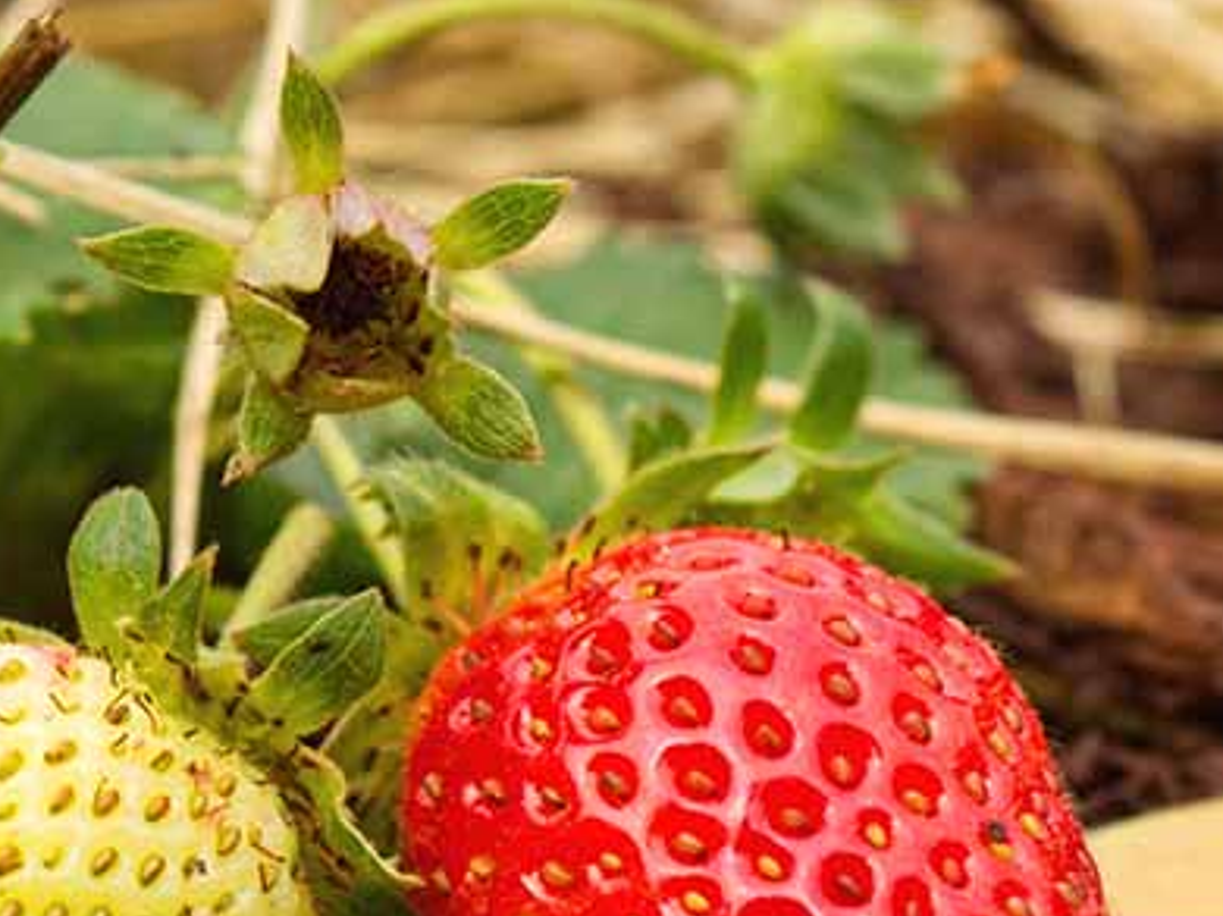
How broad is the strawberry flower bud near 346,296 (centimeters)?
Around 2 cm across.
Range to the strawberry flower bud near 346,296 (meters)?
Estimated at 0.16 m.
